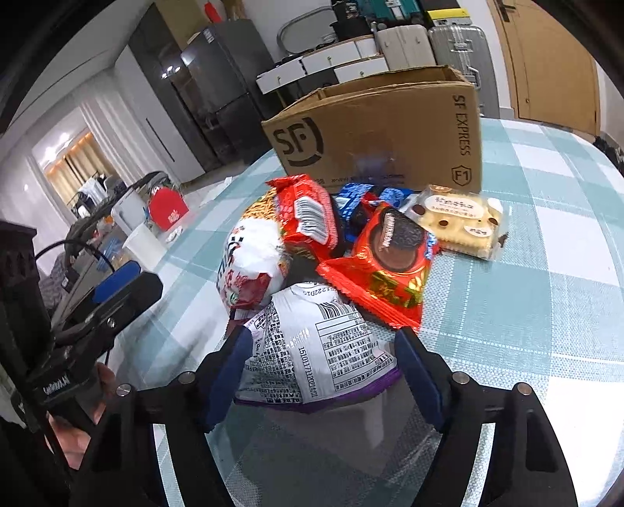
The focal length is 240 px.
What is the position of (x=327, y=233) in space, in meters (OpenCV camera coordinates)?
(0.003, -0.023, 0.149)

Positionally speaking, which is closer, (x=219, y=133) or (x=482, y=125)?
(x=482, y=125)

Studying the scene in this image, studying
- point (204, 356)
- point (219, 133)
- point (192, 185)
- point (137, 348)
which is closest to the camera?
point (204, 356)

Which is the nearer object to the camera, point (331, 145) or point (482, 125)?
point (331, 145)

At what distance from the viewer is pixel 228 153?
94.33 inches

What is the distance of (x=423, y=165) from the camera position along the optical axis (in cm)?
18.5

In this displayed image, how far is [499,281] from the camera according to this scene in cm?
12.9

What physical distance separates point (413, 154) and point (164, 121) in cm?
350.8

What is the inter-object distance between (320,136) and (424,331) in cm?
19.2

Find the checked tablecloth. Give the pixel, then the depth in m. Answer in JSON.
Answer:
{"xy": [526, 312], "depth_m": 0.108}

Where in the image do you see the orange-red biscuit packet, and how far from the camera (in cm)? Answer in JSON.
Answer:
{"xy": [390, 269], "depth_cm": 13.1}

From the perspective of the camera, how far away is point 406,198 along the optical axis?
20.7 cm

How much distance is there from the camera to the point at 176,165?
9.336 ft

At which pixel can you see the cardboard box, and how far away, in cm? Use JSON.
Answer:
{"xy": [390, 129], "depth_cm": 17.0}

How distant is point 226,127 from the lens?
2.047 metres

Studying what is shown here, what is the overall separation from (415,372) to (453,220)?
123 mm

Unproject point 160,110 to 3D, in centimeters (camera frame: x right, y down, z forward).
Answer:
(-211.4, -207.5, 202.8)

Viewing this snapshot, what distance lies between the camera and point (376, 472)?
3.45 inches

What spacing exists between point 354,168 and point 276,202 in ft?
0.331

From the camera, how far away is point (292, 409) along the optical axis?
0.356 ft

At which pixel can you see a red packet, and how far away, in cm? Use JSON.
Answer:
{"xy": [308, 218], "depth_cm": 14.2}
